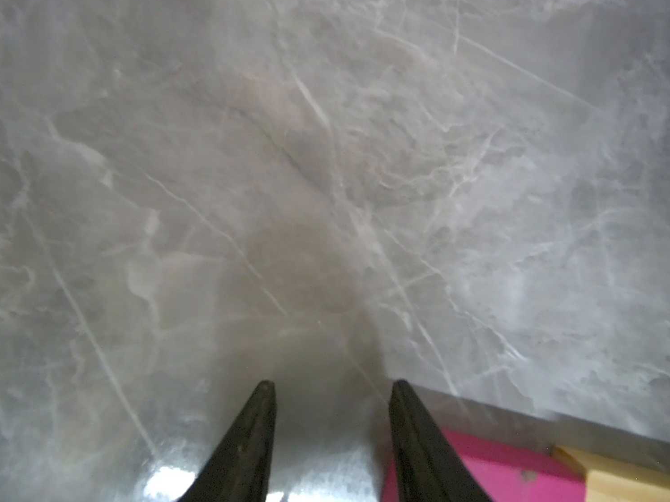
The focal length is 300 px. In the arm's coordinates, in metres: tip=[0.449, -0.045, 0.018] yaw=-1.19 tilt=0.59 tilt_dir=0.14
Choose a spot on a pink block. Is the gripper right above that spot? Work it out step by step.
Pink block: at (517, 474)
Spot straight below the gripper: (329, 393)
Error right in the picture ≈ 0.057 m
Error up in the picture ≈ -0.022 m
Picture right, in the arm's axes = (cos(yaw), sin(yaw)) = (cos(-1.19), sin(-1.19)) = (0.372, -0.928)
Picture up, in the arm's axes = (-sin(yaw), cos(yaw)) = (0.928, 0.372)
Move = error right × picture right + error up × picture up = 0.057 × (0.372, -0.928) + (-0.022) × (0.928, 0.372) = (0.001, -0.061) m
Target = tip + move = (0.449, -0.045) + (0.001, -0.061) = (0.450, -0.106) m
Length of the move = √(0.001² + (-0.061)²) = 0.061 m
Lined up (within 0.02 m)? 0.061 ≥ 0.02, so no
